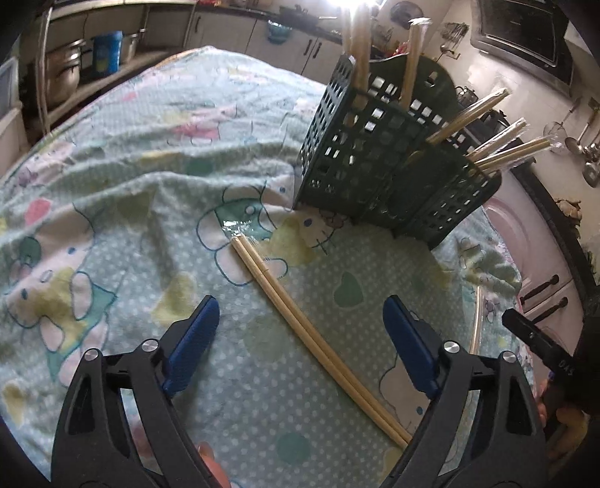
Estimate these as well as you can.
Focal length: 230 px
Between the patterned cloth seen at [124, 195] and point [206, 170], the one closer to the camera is the patterned cloth seen at [124, 195].
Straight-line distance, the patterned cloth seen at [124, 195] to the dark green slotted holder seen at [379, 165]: 18.5cm.
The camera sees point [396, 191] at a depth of 18.0cm.
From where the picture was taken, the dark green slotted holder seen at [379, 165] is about 16.0cm away.
